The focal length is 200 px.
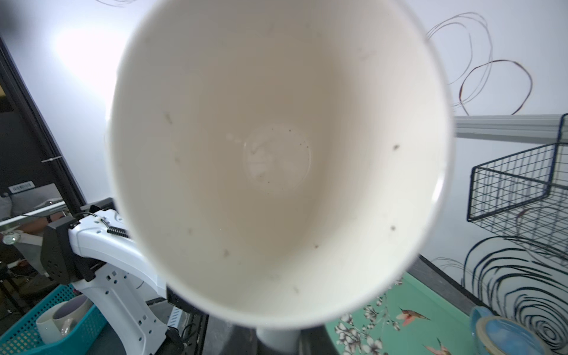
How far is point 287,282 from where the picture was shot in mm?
61

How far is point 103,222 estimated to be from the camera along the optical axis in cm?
31.2

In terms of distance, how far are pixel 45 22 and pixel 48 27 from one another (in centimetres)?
1.0

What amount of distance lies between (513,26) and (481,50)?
52 mm

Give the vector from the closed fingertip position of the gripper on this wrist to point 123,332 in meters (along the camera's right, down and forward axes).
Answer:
(-0.293, 0.230, 0.285)

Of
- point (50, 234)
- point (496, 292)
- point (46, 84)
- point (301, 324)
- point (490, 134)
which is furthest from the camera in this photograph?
point (46, 84)

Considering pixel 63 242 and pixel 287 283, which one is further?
pixel 63 242

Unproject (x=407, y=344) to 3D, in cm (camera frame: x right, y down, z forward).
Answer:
(28.9, 34.9, 44.0)

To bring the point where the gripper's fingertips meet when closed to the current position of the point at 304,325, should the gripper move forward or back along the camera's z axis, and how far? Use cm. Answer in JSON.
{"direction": "back", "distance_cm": 4.6}

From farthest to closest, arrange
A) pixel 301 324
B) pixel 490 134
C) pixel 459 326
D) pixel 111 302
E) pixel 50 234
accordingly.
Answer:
1. pixel 459 326
2. pixel 490 134
3. pixel 111 302
4. pixel 50 234
5. pixel 301 324

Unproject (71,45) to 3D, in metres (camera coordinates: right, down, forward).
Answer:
(-0.549, -0.328, 0.529)

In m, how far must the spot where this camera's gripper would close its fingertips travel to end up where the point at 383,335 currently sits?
0.54

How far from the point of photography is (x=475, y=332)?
34.9 cm

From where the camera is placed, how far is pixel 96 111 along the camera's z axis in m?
0.57

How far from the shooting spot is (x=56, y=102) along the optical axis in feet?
1.82

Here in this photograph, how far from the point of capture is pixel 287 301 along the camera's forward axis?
0.178 feet

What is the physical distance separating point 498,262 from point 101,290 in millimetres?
842

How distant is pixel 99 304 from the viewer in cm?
36.2

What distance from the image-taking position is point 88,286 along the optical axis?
339 mm

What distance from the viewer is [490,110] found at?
0.41m

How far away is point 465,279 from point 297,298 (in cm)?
75.5

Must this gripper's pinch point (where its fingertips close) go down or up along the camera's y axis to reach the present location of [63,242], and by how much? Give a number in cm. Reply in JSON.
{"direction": "down", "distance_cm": 4.4}

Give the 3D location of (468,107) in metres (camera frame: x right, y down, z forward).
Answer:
(0.435, -0.147, 0.453)

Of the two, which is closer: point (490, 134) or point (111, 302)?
point (111, 302)

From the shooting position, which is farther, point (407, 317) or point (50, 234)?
point (407, 317)

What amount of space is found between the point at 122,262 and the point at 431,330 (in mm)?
641

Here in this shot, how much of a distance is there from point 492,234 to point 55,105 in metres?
1.18
